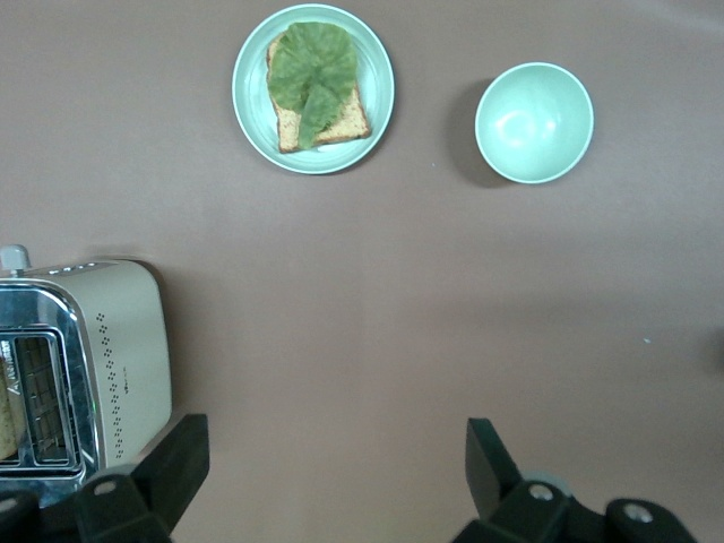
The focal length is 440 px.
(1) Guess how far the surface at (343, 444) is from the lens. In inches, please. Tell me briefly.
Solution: Along the camera's viewing axis, the surface at (343, 444) is 25.0 inches out.
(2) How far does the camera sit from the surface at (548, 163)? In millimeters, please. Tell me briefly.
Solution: The estimated depth of the surface at (548, 163) from the camera is 534 millimeters.
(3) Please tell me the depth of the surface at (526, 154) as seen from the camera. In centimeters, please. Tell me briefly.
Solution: From the viewpoint of this photo, the surface at (526, 154) is 55.0 centimeters away.
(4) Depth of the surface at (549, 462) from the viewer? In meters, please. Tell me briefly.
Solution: The camera sees the surface at (549, 462) at a depth of 0.629 meters.
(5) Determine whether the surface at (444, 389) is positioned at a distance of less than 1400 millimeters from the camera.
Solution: Yes
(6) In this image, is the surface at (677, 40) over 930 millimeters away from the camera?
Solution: No
